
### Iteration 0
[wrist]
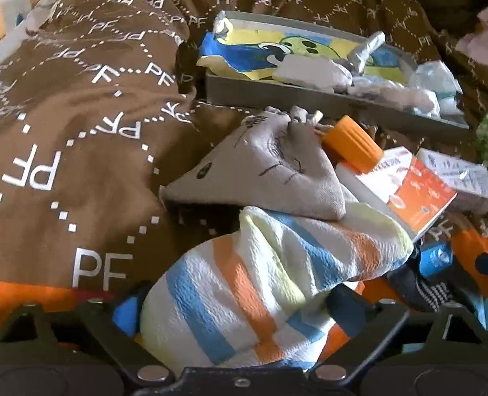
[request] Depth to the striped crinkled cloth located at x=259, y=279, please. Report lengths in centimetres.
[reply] 12.0cm
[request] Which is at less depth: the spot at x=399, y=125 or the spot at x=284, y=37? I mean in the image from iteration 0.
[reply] the spot at x=399, y=125
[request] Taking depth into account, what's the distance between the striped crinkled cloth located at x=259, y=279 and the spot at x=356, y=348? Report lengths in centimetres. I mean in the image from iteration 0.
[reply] 5.8cm

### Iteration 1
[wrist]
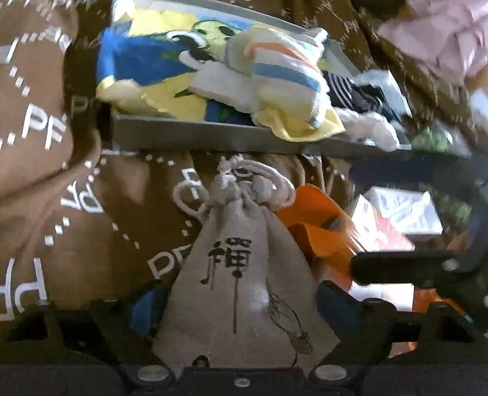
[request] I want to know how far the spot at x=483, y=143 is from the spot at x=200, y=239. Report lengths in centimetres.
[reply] 53.6cm
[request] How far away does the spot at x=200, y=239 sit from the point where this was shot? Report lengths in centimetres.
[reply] 15.7cm
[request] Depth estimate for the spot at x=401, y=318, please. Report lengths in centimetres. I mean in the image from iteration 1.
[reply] 8.1cm
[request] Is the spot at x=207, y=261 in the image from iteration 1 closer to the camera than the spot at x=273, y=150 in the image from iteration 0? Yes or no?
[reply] yes
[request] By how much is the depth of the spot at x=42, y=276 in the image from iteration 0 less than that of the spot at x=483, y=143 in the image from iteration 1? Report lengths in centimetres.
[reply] 29.1cm
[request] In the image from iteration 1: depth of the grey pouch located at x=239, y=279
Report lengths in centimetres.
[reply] 13.4cm
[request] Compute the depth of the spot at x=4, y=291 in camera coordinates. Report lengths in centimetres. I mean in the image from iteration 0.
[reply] 10.7cm
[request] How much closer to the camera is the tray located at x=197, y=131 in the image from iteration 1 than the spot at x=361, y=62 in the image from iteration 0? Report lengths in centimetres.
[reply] 13.7cm
